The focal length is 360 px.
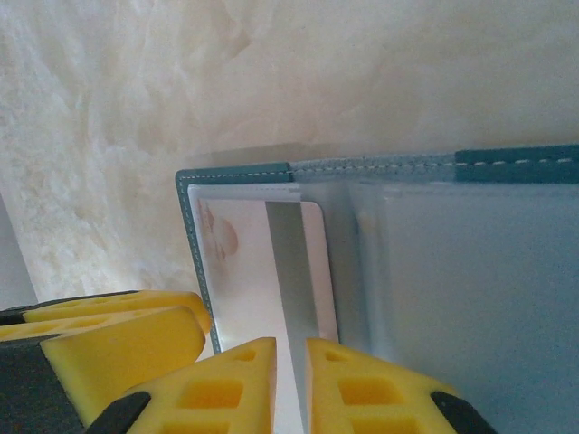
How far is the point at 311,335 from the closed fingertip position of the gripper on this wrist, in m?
0.010

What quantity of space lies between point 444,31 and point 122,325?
4.00 inches

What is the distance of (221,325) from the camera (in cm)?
13.5

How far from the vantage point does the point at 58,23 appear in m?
0.187

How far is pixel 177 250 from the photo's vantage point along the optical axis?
0.164 m

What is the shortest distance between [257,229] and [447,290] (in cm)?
5.5

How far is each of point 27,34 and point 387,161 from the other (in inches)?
10.19

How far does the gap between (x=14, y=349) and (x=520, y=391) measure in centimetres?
10.8

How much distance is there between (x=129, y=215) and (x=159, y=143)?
0.059 meters

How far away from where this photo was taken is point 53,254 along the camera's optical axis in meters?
0.335

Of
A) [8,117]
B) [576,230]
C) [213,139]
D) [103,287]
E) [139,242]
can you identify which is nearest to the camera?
[576,230]

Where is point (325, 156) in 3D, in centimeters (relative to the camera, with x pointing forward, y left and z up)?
(9.5, -0.9, 1.7)

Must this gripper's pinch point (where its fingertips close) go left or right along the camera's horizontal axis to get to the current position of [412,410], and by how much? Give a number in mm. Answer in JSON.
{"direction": "right", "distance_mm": 20}

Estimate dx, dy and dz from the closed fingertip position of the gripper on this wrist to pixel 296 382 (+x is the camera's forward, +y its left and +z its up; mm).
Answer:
(18, -1, -16)

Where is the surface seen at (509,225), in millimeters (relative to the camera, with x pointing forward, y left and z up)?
(60, -37, -1)

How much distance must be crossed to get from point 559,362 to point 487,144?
0.040m

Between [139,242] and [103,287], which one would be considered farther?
[103,287]

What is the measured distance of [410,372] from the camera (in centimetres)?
7.1

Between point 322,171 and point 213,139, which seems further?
point 213,139

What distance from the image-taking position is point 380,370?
7.2 cm

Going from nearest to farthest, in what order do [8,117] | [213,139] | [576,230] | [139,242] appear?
[576,230]
[213,139]
[139,242]
[8,117]

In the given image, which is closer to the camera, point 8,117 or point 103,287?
point 103,287

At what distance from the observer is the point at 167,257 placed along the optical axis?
0.567ft

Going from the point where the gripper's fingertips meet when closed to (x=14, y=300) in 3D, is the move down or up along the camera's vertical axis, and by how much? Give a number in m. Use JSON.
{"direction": "down", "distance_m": 0.077}

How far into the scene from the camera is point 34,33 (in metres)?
0.214

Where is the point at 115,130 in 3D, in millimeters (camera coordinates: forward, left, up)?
(176, 87, 45)

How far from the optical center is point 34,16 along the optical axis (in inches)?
8.16
